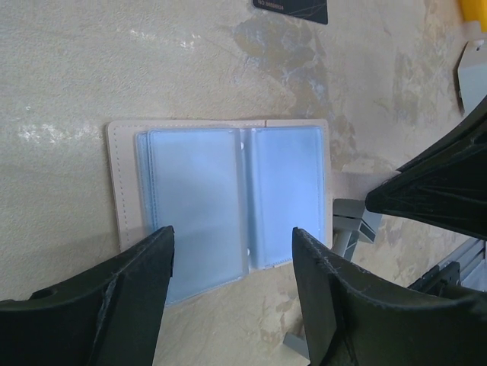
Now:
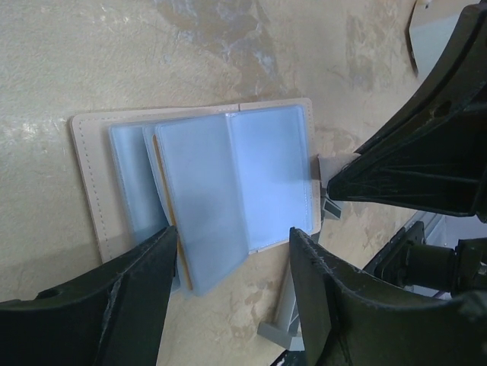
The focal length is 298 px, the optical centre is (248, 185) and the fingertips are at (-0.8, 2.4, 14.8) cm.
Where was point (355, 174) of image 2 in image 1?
[394, 189]
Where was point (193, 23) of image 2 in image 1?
[261, 51]
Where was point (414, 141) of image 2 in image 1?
[452, 164]
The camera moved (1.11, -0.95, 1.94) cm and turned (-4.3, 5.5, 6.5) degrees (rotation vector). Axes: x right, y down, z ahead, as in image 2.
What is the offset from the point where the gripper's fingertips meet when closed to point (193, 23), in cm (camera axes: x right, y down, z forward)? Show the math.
Match in image 1: (261, 51)
Lens distortion: small
Corrected for the turn = (261, 51) rotated by (4.3, -5.5, -6.5) degrees = (215, 24)
Disparity in x = 215 - 193 = 22 px
Pixels from centre = 215 - 248 = -33 px
Depth = (focal length · move right - pixels from centre · move ahead) / disparity = (298 · 1.11 - (-33) · 1.94) / 22 = (330.78 - (-64.02)) / 22 = 394.8 / 22 = 17.9 cm
Right of the camera = (x - centre x) · depth / focal length = (193 - 248) · 17.9 / 298 = -3.3 cm
Down from the camera = (y - centre y) · depth / focal length = (23 - 185) · 17.9 / 298 = -9.7 cm
Offset = (right, down, depth) - fingertips = (-3.3, -9.7, 17.9) - (-0.8, 2.4, 14.8) = (-2.5, -12.1, 3.1) cm
Is that point where the fingertips would close? no
